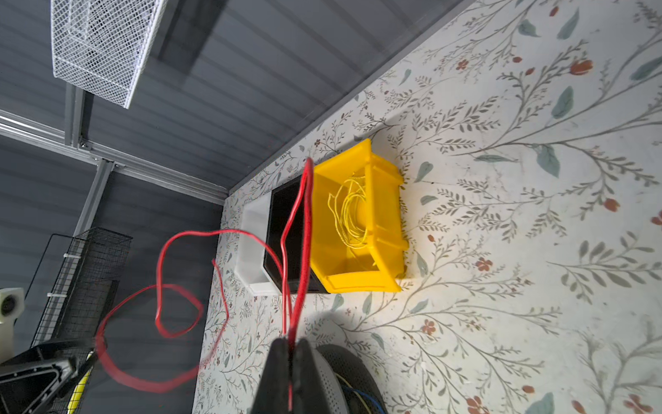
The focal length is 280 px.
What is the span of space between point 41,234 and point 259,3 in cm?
74.4

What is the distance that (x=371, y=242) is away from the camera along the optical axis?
33.9 centimetres

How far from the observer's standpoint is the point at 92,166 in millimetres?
734

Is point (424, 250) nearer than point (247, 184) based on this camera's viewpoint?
Yes

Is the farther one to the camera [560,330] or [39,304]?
[39,304]

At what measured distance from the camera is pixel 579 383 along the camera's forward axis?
0.840 feet

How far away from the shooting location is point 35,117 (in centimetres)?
62.2

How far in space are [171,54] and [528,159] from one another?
1.918 ft

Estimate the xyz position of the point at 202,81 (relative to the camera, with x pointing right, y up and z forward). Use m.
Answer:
(-0.274, 0.250, 0.557)

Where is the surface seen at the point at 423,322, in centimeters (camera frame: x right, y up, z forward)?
(10.4, -12.5, 35.4)

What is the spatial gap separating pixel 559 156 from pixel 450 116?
0.13 m

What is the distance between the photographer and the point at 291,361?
0.09 meters

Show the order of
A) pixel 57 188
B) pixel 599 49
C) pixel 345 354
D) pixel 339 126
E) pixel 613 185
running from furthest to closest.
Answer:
pixel 57 188, pixel 339 126, pixel 345 354, pixel 599 49, pixel 613 185

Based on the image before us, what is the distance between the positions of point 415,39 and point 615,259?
38.7cm

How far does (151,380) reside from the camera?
0.72 meters

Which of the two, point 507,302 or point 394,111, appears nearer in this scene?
point 507,302

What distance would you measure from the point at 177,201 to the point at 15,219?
391 mm

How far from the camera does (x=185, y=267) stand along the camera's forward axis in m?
0.85

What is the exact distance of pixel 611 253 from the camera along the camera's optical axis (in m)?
0.26

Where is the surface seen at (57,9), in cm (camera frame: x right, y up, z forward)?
(-32.8, 22.2, 28.7)

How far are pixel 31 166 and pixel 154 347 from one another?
557 mm

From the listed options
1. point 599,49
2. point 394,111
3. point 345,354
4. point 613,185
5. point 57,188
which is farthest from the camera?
point 57,188

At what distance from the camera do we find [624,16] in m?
0.29
